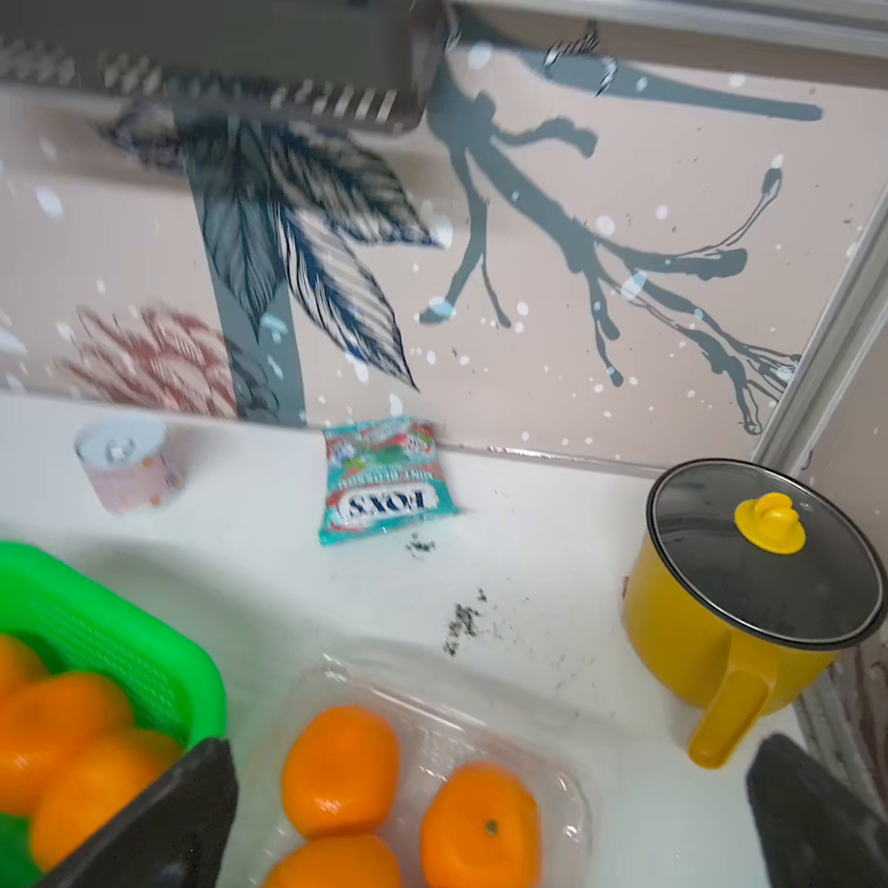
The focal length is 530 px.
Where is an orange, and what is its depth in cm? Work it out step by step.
Position in the image: (337, 786)
Opposite edges: (282, 772), (398, 772)
Size in the image = 398 - 282 = 116 px
Actual size: about 7.0 cm
Depth = focal length * actual size / size in the image = 530 * 7.0 / 116 = 32.0 cm
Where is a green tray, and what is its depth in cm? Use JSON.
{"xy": [20, 600], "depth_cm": 36.1}
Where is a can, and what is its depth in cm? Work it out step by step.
Position in the image: (119, 447)
Opposite edges: (115, 418), (139, 507)
Size in the image = sqrt((139 - 115)^2 + (507 - 418)^2) = 92 px
Actual size: about 8.5 cm
Depth = focal length * actual size / size in the image = 530 * 8.5 / 92 = 49.0 cm
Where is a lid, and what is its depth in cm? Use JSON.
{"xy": [764, 551], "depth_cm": 37.4}
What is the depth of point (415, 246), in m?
0.537
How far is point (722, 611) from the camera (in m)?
0.347
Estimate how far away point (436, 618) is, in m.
0.463
